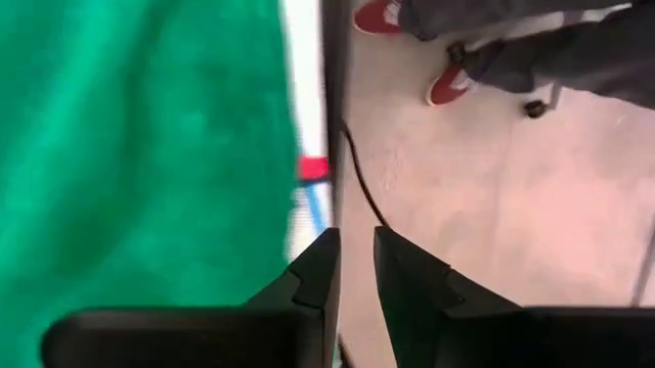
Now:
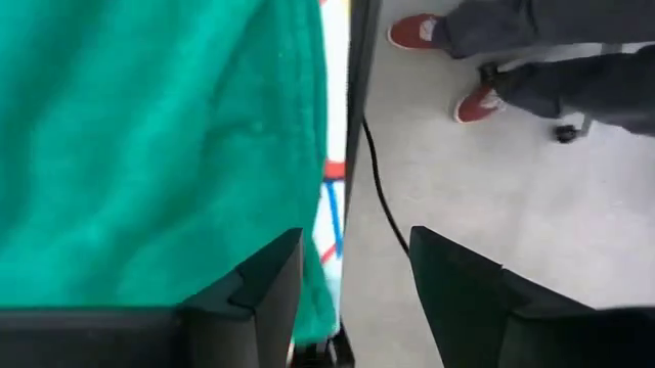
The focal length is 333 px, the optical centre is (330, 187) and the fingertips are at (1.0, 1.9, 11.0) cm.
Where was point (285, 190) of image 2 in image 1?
[247, 202]
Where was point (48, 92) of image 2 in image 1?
out of view
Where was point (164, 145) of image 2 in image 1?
[60, 159]
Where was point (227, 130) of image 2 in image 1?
[162, 126]
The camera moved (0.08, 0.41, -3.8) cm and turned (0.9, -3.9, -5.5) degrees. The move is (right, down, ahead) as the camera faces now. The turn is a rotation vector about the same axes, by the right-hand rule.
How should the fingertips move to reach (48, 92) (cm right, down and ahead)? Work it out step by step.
In image 1: out of view, so can't triangulate
Estimated depth ≈ 14.0 cm
Right of the camera = (x − centre x) × depth / focal length = (48 − 330) × 14.0 / 333 = -11.9 cm
Down from the camera = (y − centre y) × depth / focal length = (92 − 187) × 14.0 / 333 = -4.0 cm
From the fingertips = (right, down, depth) − fingertips = (-11.9, -4.0, 14.0) − (1.0, 1.9, 11.0) = (-12.9, -5.9, 3.0) cm
Between the fingers? no
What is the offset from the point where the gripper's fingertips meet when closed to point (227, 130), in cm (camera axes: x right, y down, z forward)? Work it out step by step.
In image 1: (162, 126)
Lens distortion: small
Without the rotation = (162, 126) rotated by (-0.9, 3.9, 5.5) degrees = (196, 119)
Parallax in x = 196 − 227 = -31 px
Pixels from centre = 196 − 330 = -134 px
Depth = (focal length × move right − pixels from centre × move ahead) / parallax = (333 × 0.08 − (-134) × (-3.8)) / (-31) = (26.64 − 509.2) / (-31) = -482.56 / (-31) = 15.6 cm
Right of the camera = (x − centre x) × depth / focal length = (227 − 330) × 15.6 / 333 = -4.8 cm
Down from the camera = (y − centre y) × depth / focal length = (130 − 187) × 15.6 / 333 = -2.7 cm
From the fingertips = (right, down, depth) − fingertips = (-4.8, -2.7, 15.6) − (1.0, 1.9, 11.0) = (-5.8, -4.6, 4.6) cm
Between the fingers? no
